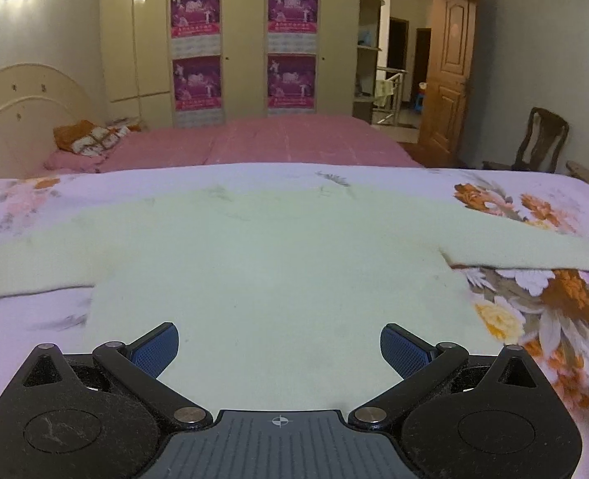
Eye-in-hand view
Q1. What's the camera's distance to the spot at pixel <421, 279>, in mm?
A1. 302 millimetres

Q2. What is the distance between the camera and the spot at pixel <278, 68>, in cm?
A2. 227.8 centimetres

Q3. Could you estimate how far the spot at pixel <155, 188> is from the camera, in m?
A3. 0.434 metres

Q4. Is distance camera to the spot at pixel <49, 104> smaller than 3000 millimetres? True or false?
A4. True

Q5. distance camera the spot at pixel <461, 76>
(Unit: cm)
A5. 241.7 centimetres

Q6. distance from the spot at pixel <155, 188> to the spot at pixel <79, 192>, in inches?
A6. 5.6 inches

